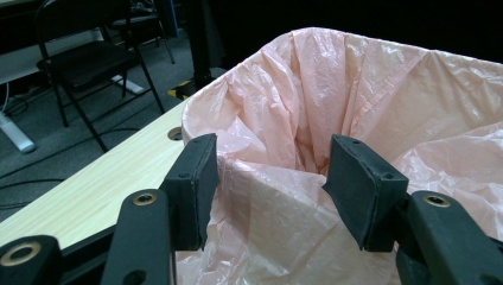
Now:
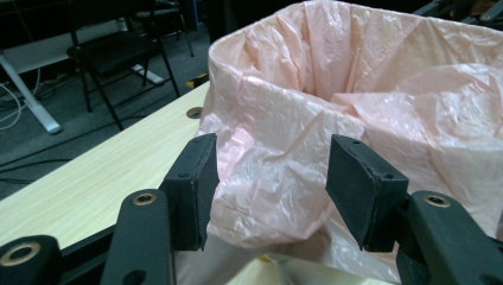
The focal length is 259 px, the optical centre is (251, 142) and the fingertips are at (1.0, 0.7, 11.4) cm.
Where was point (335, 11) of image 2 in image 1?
[327, 40]
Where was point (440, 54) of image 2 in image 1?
[448, 90]
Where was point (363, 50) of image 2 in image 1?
[361, 84]
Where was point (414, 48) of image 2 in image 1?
[418, 82]
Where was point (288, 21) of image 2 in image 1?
[276, 58]
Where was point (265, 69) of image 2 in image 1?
[252, 118]
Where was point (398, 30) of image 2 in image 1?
[399, 63]
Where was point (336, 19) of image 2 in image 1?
[329, 50]
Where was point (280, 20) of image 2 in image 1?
[267, 57]
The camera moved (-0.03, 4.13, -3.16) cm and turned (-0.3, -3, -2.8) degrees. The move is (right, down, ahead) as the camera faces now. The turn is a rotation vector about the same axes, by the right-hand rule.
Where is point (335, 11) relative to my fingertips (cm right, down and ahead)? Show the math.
Match in image 1: (327, 40)
Lens distortion: small
Corrected for the turn = (327, 40) rotated by (0.3, 3, 2.8) degrees = (347, 41)
Shift in y = 41 − 11 = 30 px
Pixels from centre = 41 − 142 = -101 px
Depth = (focal length × move down − pixels from centre × move ahead) / shift = (259 × 4.13 − (-101) × (-3.16)) / 30 = (1069.67 − 319.16) / 30 = 750.51 / 30 = 25.0 cm
Right of the camera ≈ 8.2 cm
Down from the camera ≈ -12.8 cm
From the fingertips = (right, down, depth) − fingertips = (8.2, -12.8, 25.0) − (1.0, 0.7, 11.4) = (7.2, -13.5, 13.6) cm
Would closing now pinch that exact spot? no
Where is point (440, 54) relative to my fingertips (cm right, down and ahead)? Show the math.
Match in image 1: (448, 90)
Lens distortion: small
Corrected for the turn = (448, 90) rotated by (0.3, 3, 2.8) degrees = (473, 97)
Shift in y = 97 − 54 = 43 px
Pixels from centre = 97 − 142 = -45 px
Depth = (focal length × move down − pixels from centre × move ahead) / shift = (259 × 4.13 − (-45) × (-3.16)) / 43 = (1069.67 − 142.2) / 43 = 927.47 / 43 = 21.6 cm
Right of the camera ≈ 16.0 cm
Down from the camera ≈ -7.5 cm
From the fingertips = (right, down, depth) − fingertips = (16.0, -7.5, 21.6) − (1.0, 0.7, 11.4) = (15.0, -8.2, 10.2) cm
Would closing now pinch that exact spot? no
